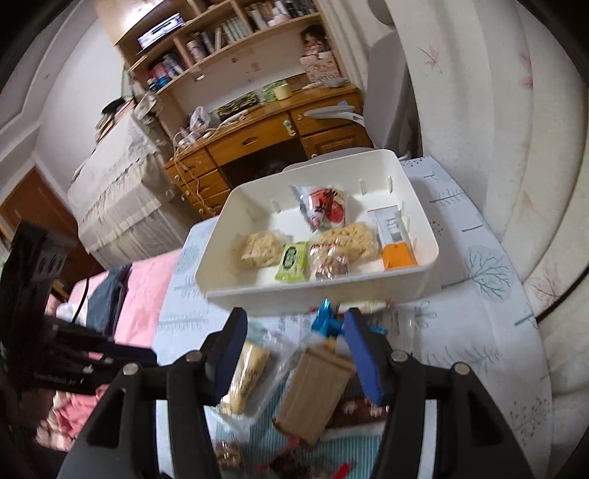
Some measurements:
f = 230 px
Operator: Is the wrapped square biscuit near (247, 376) more than 9.8 centimeters from where the picture was taken? True or false?
Robot: true
Operator: For this photo, is the brown wafer pack near (317, 398) or the pale tree-print cloth near (479, 294) closer to the camera?
Robot: the brown wafer pack
Operator: What's the 3D distance the surface at (249, 359) to the orange packet near (398, 256)? No need to be exact.
Robot: about 24 centimeters
Operator: Okay, the green packet near (293, 261) versus the surface at (249, 359): which one's closer to the camera?
Robot: the surface at (249, 359)
Operator: Depth of the orange packet near (398, 256) from the viewer? No need to be exact.
Robot: about 28 centimeters
